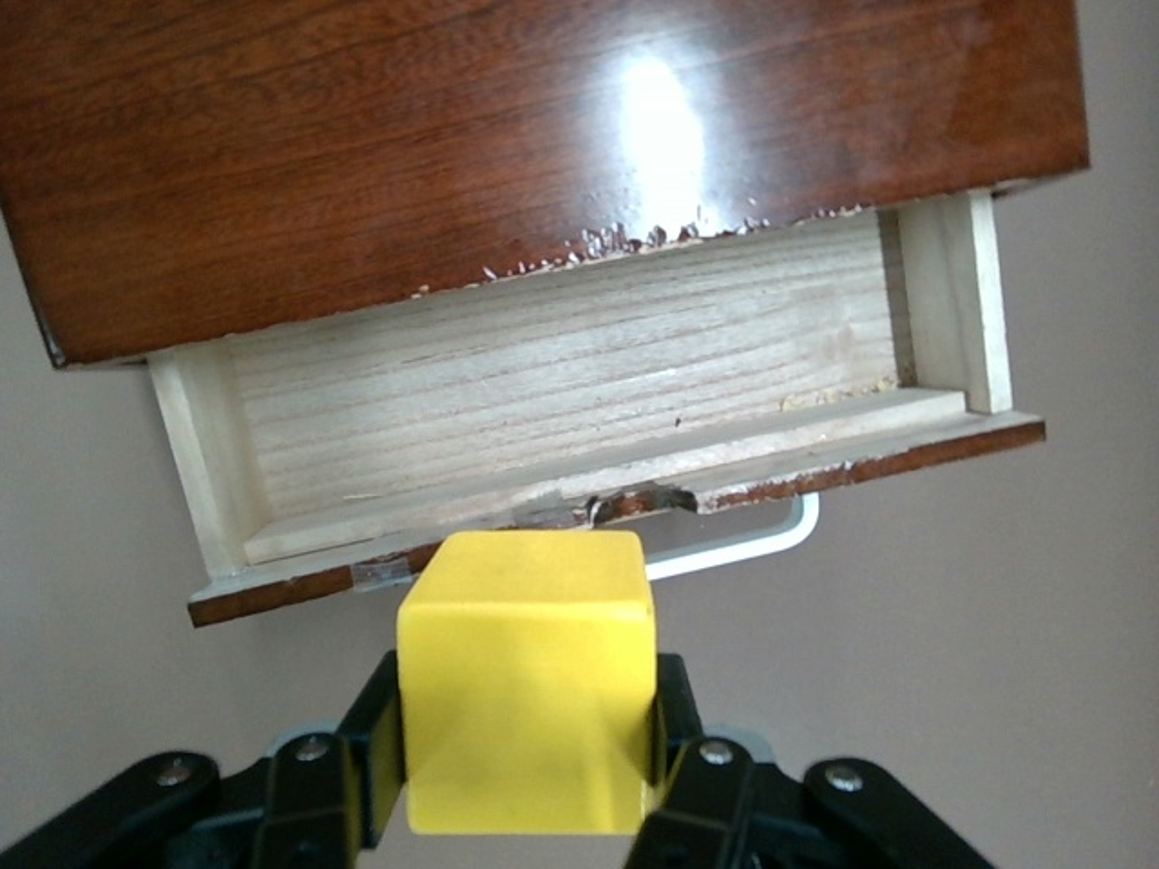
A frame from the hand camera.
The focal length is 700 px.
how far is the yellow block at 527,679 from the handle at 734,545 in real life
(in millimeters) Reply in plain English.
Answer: The distance is about 228mm.
